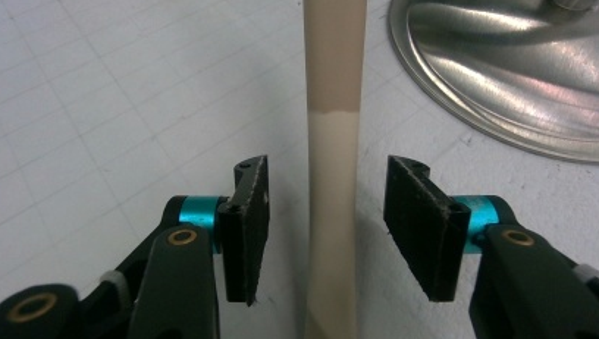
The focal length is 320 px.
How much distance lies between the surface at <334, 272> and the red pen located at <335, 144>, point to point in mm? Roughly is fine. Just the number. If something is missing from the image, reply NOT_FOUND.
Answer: NOT_FOUND
So how far away from us is the handle located at <335, 82> in this picture in mm? Roughly is fine. Just the number. If something is missing from the image, reply NOT_FOUND.
Answer: 80
Tell me the distance between the camera and the surface at <242, 276>. (Unit: mm) Roughly is fine. Just the number.
Answer: 66
